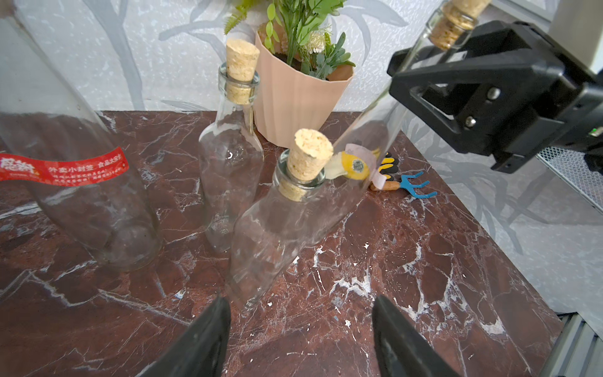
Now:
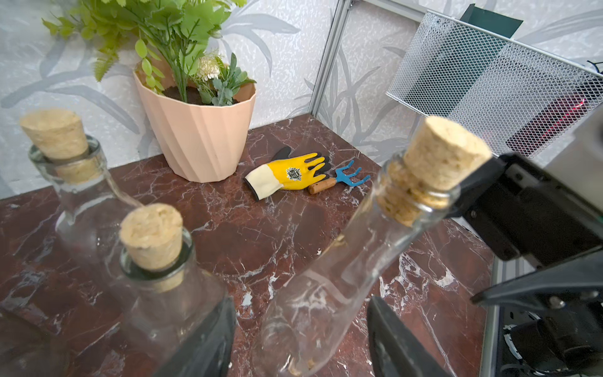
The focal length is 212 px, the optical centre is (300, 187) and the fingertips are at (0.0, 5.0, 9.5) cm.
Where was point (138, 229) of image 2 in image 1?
[306, 142]
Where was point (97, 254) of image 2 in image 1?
[223, 166]
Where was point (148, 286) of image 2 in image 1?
[286, 191]
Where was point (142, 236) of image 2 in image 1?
[309, 148]
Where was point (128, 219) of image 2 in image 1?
[299, 133]
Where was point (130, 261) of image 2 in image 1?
[284, 168]
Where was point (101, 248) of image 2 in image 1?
[229, 162]
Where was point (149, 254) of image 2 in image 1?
[310, 164]
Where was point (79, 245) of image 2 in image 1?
[214, 154]
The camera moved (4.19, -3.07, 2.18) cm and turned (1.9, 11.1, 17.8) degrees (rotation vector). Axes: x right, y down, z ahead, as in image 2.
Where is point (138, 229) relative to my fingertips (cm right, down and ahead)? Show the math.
Same point in image 1: (306, 142)
Lens distortion: small
With the camera's turn undone = (306, 142) rotated by (-1.9, -11.1, -17.8) degrees = (252, 155)
Shift in x = 252 - 138 = 114 px
Pixels from centre = 252 - 300 = -48 px
Depth = (focal length * move right - pixels from centre * move ahead) / shift = (212 * 4.19 - (-48) * 2.18) / 114 = (888.28 - (-104.64)) / 114 = 992.92 / 114 = 8.7 cm
Right of the camera = (x - centre x) * depth / focal length = (138 - 300) * 8.7 / 212 = -6.6 cm
Down from the camera = (y - centre y) * depth / focal length = (229 - 187) * 8.7 / 212 = 1.7 cm
From the fingertips = (right, down, depth) - fingertips = (-6.6, 1.7, 8.7) - (0.0, 5.0, 9.5) = (-6.6, -3.3, -0.8) cm
Between the fingers? no
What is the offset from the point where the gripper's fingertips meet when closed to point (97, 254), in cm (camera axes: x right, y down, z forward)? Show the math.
Same point in image 1: (223, 166)
Lens distortion: small
With the camera's turn undone = (223, 166) rotated by (-1.9, -11.1, -17.8) degrees = (171, 205)
Shift in x = 171 - 97 = 74 px
Pixels from centre = 171 - 300 = -129 px
Depth = (focal length * move right - pixels from centre * move ahead) / shift = (212 * 4.19 - (-129) * 2.18) / 74 = (888.28 - (-281.22)) / 74 = 1169.5 / 74 = 15.8 cm
Right of the camera ~ -15.2 cm
Down from the camera ~ 4.7 cm
From the fingertips = (right, down, depth) - fingertips = (-15.2, 4.7, 15.8) - (0.0, 5.0, 9.5) = (-15.2, -0.3, 6.3) cm
Between the fingers? no
